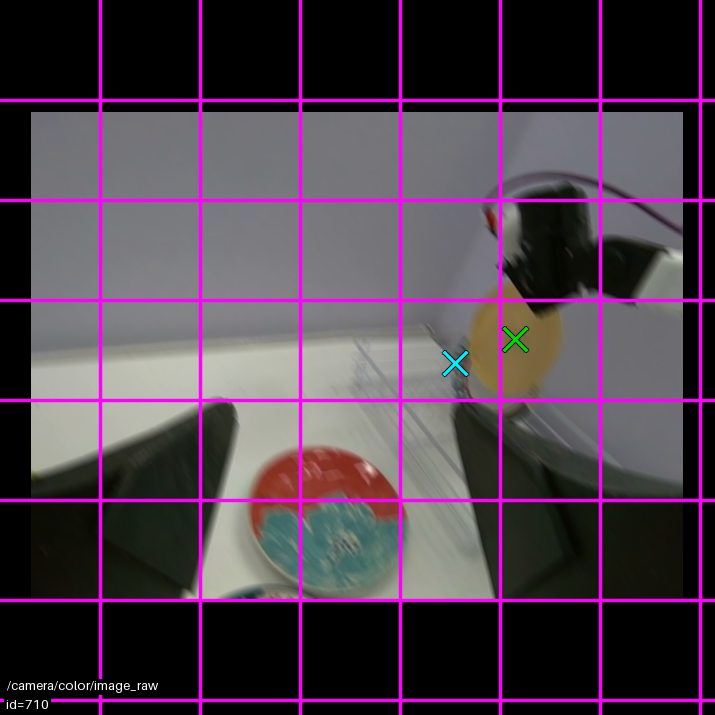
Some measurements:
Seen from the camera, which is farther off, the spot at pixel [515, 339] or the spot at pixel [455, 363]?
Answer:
The spot at pixel [455, 363].
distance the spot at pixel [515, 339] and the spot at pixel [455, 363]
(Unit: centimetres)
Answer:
~14.8 centimeters.
